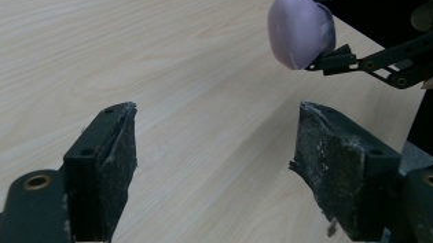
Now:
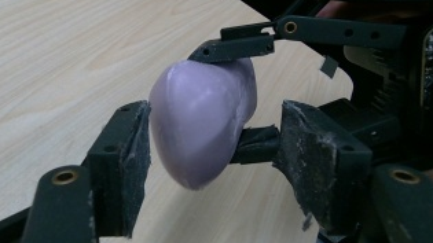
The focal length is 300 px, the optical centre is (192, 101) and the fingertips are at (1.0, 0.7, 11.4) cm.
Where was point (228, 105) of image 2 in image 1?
[319, 22]
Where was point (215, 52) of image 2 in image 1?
out of view
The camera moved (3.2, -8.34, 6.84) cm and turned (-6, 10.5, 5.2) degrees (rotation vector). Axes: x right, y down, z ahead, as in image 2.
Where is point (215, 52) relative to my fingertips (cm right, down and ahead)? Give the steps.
Match in image 1: out of view, so can't triangulate
Depth by eye ~ 13.5 cm
Right of the camera = (x - centre x) * depth / focal length = (215 - 192) * 13.5 / 300 = 1.0 cm
Down from the camera = (y - centre y) * depth / focal length = (52 - 101) * 13.5 / 300 = -2.2 cm
Offset = (right, down, depth) - fingertips = (1.0, -2.2, 13.5) - (1.0, 0.7, 11.4) = (0.0, -2.9, 2.1) cm
Would the fingertips close on that exact spot? no
